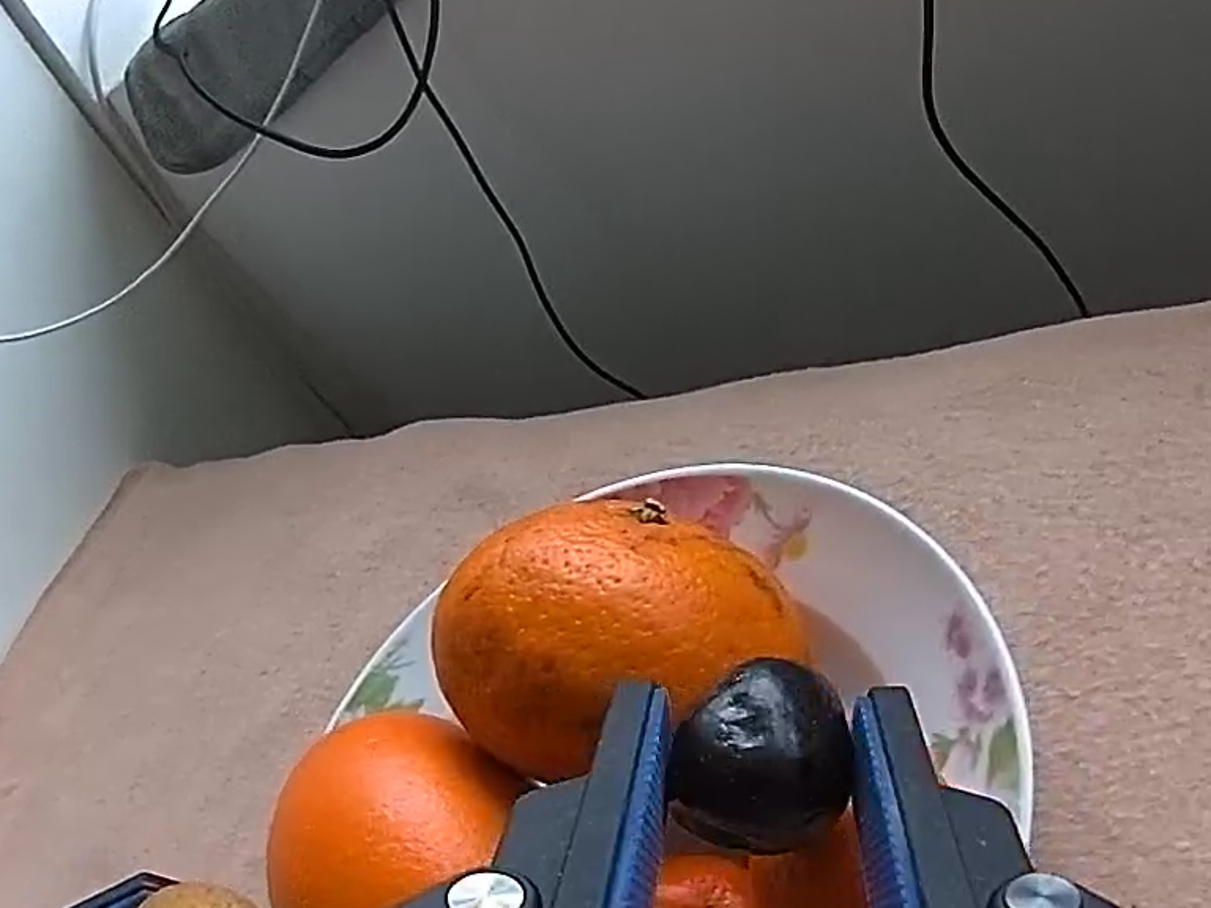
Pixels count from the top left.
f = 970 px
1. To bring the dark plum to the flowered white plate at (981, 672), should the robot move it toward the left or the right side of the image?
right
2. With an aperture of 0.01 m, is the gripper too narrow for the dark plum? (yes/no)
yes
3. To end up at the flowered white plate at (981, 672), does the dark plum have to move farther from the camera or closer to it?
farther
